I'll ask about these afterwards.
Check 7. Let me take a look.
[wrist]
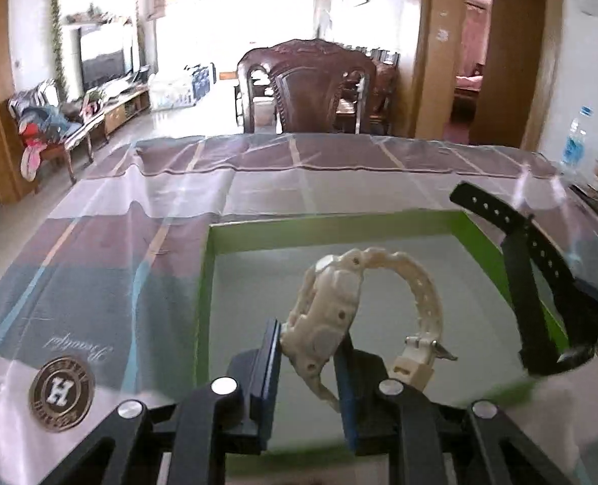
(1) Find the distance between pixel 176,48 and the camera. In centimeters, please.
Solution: 446.7 cm
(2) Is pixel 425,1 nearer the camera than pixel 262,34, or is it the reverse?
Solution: Pixel 425,1
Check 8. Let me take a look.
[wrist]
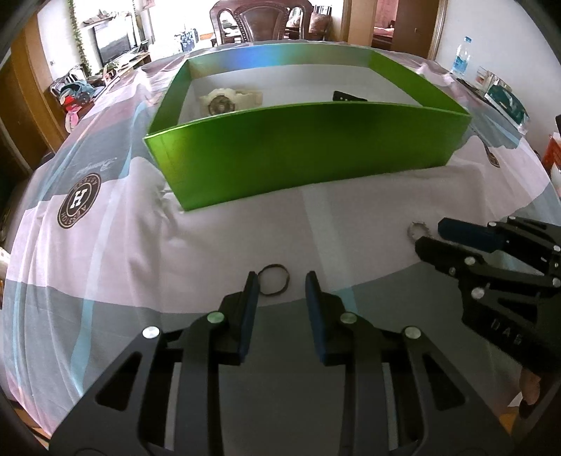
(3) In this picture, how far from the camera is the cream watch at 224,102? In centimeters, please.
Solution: 19.9 cm
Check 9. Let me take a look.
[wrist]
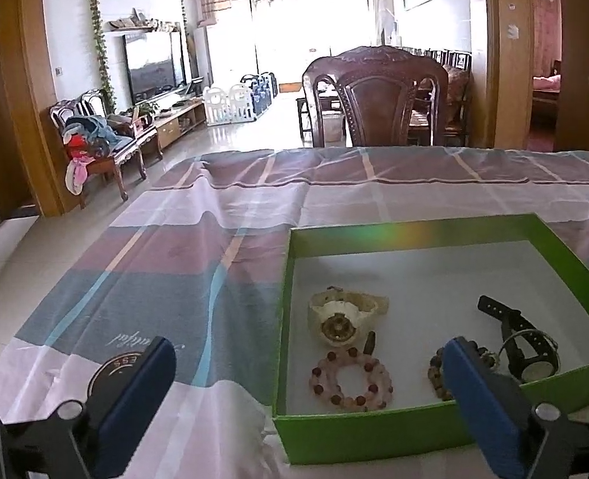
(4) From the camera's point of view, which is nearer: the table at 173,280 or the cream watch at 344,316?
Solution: The cream watch
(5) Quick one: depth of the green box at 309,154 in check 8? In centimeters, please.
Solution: 14.1 cm
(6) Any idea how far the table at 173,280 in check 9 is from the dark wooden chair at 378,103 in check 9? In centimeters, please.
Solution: 84.6 cm
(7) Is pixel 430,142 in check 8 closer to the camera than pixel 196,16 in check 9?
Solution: Yes
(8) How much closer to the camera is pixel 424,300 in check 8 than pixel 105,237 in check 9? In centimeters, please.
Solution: 41.8 cm
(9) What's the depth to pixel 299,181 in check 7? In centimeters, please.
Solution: 52.2 cm
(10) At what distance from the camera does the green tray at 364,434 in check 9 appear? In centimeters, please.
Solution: 17.7 cm
